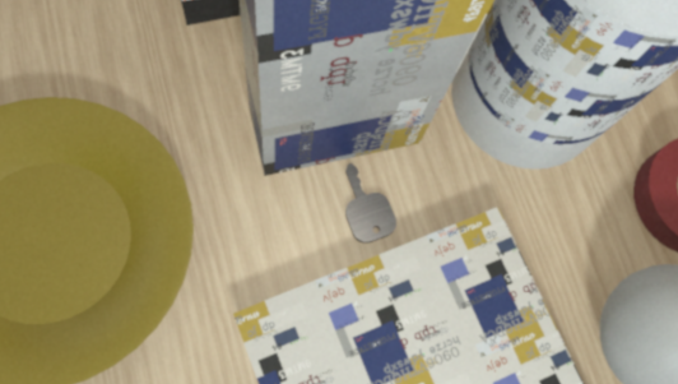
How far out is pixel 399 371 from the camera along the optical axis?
0.362m

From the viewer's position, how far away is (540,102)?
338 mm

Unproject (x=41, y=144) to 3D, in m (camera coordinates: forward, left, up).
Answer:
(0.386, 0.151, 0.024)

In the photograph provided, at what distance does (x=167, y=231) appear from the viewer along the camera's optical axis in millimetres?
375

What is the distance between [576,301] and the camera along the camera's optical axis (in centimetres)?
39.4

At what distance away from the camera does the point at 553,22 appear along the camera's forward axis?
28.8 centimetres

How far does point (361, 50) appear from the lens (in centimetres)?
28.0

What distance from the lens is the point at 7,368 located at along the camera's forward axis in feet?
1.154

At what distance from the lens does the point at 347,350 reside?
36.3cm

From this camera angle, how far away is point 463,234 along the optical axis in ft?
1.258
